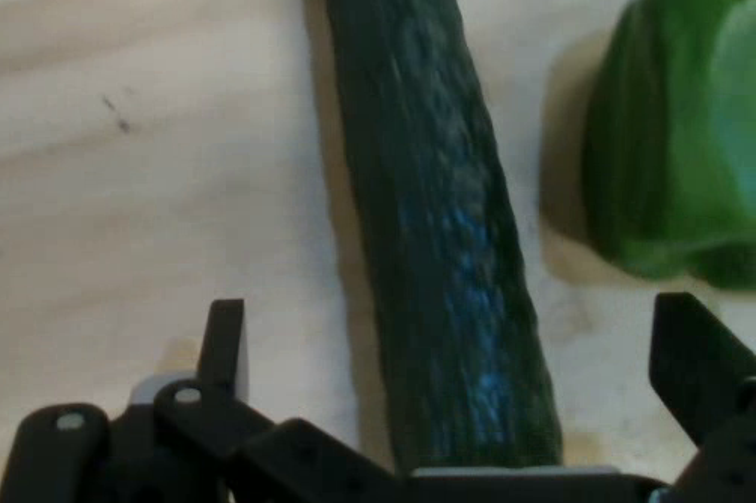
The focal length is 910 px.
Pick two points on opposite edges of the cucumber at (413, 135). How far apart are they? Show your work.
Real span ≈ 3.9 cm
Opposite edges: (345, 147), (489, 123)
Apparent span = √((489 − 345)² + (147 − 123)²) = 146 px
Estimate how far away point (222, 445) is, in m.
0.12
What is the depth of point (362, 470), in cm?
10.7
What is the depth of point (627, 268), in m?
0.24
